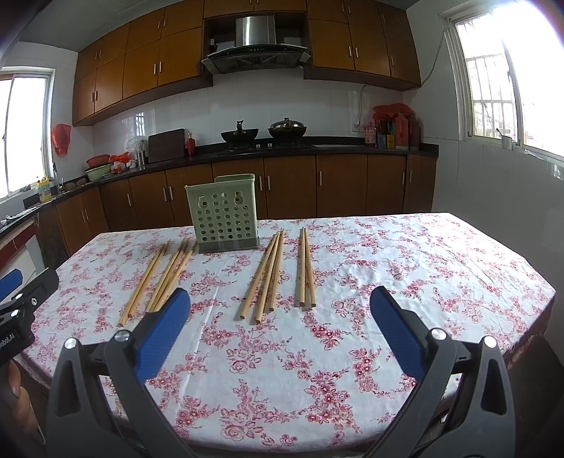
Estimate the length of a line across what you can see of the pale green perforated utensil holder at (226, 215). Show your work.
True span ≈ 12.7 cm
Opposite edges: (191, 217), (256, 210)
Span in the image = √((256 - 191)² + (217 - 210)²) = 65 px
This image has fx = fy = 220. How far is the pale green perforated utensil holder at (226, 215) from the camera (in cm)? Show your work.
Depth = focal length · true span / span in the image = 220 · 12.7 / 65 = 43.0 cm
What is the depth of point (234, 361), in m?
0.197
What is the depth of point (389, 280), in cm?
30.8
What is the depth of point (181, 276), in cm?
34.6
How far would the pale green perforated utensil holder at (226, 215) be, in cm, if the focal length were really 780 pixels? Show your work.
Depth = focal length · true span / span in the image = 780 · 12.7 / 65 = 152.4 cm
